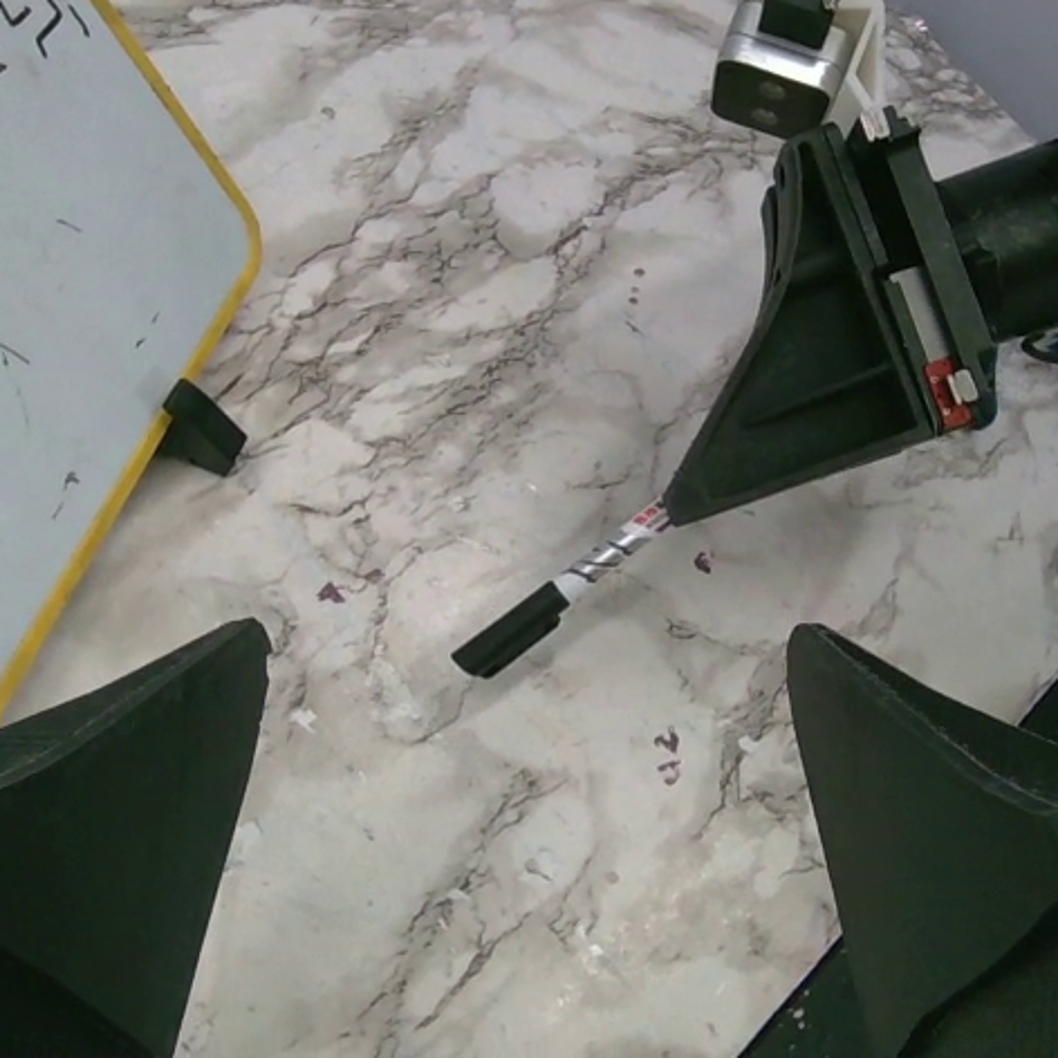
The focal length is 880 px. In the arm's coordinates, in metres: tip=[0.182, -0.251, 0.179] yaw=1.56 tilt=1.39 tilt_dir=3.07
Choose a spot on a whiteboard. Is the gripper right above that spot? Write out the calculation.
Whiteboard: pixel (52, 240)
Spot straight below the gripper: (388, 823)
Offset right in the image ≈ -0.125 m
Offset up in the image ≈ 0.145 m
Image right, in the arm's axes = (cos(yaw), sin(yaw)) = (cos(1.56), sin(1.56)) = (0.011, 1.000)
Image up, in the arm's axes = (-sin(yaw), cos(yaw)) = (-1.000, 0.011)
Move = offset right × image right + offset up × image up = -0.125 × (0.011, 1.000) + 0.145 × (-1.000, 0.011) = (-0.146, -0.123) m
New position = tip + move = (0.182, -0.251) + (-0.146, -0.123) = (0.036, -0.374) m
Distance to move = √((-0.146)² + (-0.123)²) = 0.191 m
Lined up (within 0.02 m)? 0.191 ≥ 0.02, so no
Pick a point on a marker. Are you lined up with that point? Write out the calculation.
Marker: pixel (530, 622)
Spot straight below the gripper: (388, 823)
Offset right in the image ≈ 0.034 m
Offset up in the image ≈ 0.058 m
Image right, in the arm's axes = (cos(yaw), sin(yaw)) = (cos(1.56), sin(1.56)) = (0.011, 1.000)
Image up, in the arm's axes = (-sin(yaw), cos(yaw)) = (-1.000, 0.011)
Move = offset right × image right + offset up × image up = 0.034 × (0.011, 1.000) + 0.058 × (-1.000, 0.011) = (-0.058, 0.035) m
New position = tip + move = (0.182, -0.251) + (-0.058, 0.035) = (0.124, -0.216) m
Distance to move = √((-0.058)² + 0.035²) = 0.068 m
Lined up (within 0.02 m)? 0.068 ≥ 0.02, so no
